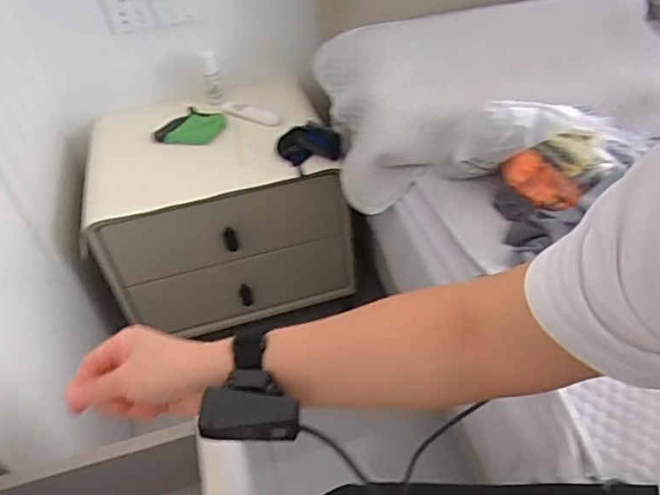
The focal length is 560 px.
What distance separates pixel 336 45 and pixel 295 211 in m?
0.344

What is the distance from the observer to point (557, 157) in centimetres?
76.4

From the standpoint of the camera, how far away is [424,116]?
93.5 centimetres

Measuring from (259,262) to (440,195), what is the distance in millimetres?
422

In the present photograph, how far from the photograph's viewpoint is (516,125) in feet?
2.443

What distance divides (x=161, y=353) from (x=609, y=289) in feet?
1.049

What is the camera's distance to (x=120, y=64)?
1.259 metres

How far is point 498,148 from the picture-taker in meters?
0.779

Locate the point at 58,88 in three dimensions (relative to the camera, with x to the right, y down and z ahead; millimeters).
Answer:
(-618, -361, 1278)

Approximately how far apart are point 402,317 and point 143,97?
1120mm

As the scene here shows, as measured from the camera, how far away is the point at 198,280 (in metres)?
1.136

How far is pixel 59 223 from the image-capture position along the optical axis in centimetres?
136.5

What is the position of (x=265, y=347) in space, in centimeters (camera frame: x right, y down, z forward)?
(-5.0, 7.7, 43.3)

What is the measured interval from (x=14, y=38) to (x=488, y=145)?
1.015 metres

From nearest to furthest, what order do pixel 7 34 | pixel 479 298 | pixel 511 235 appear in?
pixel 479 298
pixel 511 235
pixel 7 34

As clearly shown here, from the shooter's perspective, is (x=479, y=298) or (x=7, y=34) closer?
(x=479, y=298)

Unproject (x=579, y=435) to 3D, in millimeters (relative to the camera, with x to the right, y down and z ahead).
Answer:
(264, 199, 591)

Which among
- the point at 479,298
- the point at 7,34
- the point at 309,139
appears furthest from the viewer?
the point at 7,34

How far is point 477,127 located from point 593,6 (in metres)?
0.563

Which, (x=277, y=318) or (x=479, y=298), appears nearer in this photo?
(x=479, y=298)

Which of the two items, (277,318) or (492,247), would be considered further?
(277,318)

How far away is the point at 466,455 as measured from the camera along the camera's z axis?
735mm

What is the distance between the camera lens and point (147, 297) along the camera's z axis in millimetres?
1132
